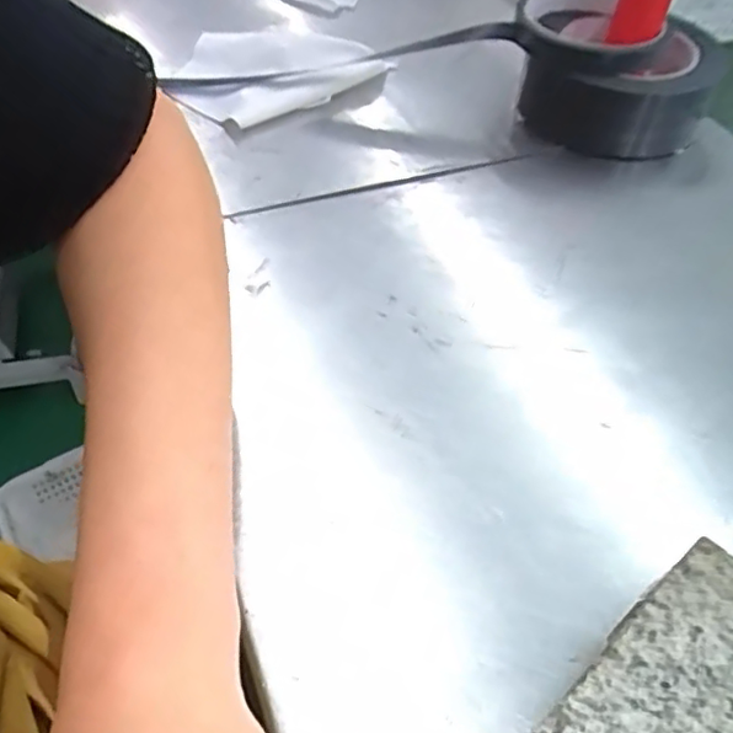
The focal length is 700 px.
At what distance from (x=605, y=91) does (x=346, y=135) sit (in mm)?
166

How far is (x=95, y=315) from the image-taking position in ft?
0.738

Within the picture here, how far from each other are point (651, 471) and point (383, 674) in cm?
27.8

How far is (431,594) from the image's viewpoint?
1.977 feet

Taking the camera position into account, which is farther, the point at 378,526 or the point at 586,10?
the point at 378,526

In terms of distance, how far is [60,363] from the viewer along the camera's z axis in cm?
120.3

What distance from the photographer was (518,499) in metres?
0.571

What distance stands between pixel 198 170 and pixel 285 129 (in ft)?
0.726

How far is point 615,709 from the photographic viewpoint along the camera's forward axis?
0.739ft

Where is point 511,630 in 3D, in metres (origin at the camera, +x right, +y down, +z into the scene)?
(0.119, 0.218, 0.576)

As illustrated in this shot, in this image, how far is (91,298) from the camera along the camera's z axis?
226 millimetres

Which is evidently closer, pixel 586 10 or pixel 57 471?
pixel 586 10

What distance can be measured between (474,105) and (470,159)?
0.339ft

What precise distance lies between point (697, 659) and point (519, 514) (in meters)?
0.337

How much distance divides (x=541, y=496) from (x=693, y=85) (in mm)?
304

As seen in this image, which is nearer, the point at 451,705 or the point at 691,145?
the point at 691,145

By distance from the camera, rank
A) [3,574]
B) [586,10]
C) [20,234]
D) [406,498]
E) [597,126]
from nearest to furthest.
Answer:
1. [20,234]
2. [3,574]
3. [597,126]
4. [586,10]
5. [406,498]

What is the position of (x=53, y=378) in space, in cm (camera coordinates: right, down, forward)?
(-55.2, 2.1, 119.8)

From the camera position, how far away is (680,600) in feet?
0.824

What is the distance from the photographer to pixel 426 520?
603 mm

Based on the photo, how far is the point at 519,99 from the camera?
50.5cm

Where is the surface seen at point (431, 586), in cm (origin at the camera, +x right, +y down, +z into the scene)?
(5.6, 19.1, 60.4)

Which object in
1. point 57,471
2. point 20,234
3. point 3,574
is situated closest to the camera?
point 20,234
